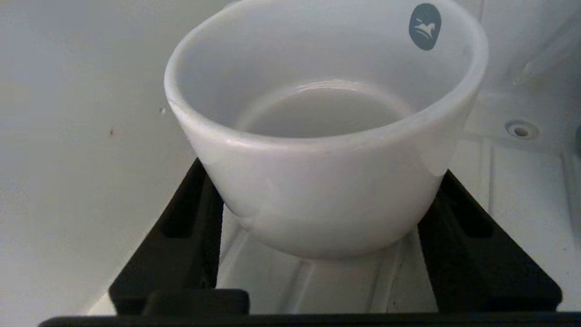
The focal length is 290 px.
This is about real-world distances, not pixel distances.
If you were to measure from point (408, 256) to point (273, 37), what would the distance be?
10.2cm

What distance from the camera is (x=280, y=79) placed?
0.124m

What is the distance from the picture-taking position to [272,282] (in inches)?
4.76

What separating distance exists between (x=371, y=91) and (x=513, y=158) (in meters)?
0.080

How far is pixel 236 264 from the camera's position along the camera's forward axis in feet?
0.423

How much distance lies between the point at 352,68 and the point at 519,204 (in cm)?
9.2

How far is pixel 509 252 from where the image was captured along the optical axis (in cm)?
7.1

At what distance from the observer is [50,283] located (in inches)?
5.19

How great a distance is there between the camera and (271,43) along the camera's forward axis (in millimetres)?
114

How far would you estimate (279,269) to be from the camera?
0.124m

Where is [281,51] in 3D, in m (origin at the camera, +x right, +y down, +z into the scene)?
(-0.004, -0.045, 0.117)

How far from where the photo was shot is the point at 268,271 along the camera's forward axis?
0.407ft

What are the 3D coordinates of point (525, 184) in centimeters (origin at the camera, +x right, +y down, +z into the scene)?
(10.5, 0.9, 12.8)

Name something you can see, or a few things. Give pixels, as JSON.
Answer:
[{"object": "cup", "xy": [324, 136]}]

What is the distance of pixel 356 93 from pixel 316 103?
1.7cm
